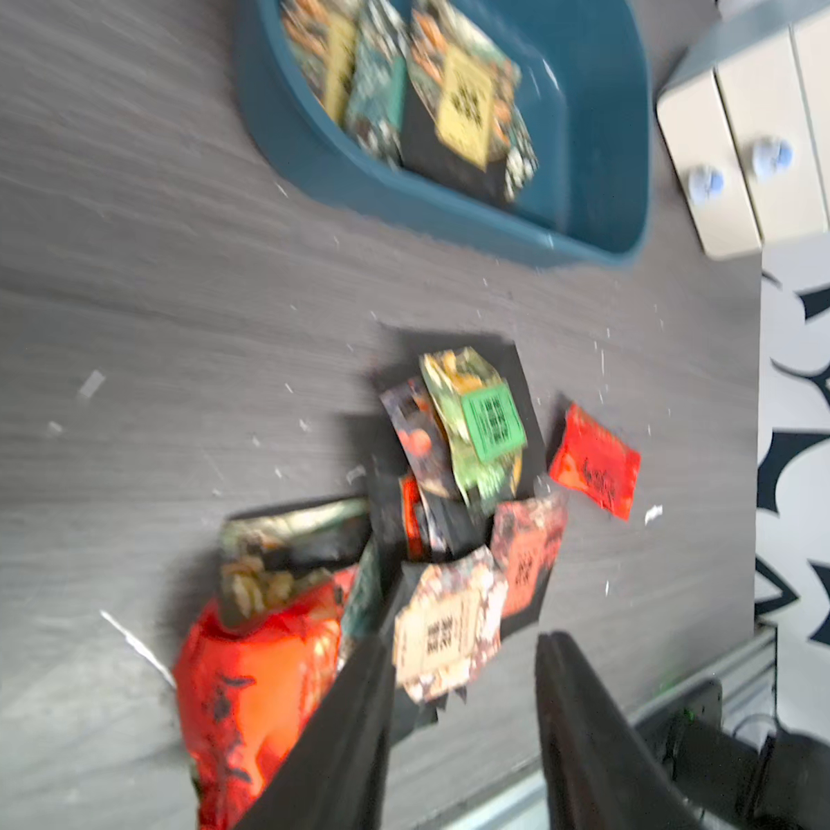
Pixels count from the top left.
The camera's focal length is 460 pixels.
In the photo, the red sachet located at (594,465) is found to the right of the gripper.
As far as I can tell, the red sachet located at (594,465) is 34.8 cm from the camera.
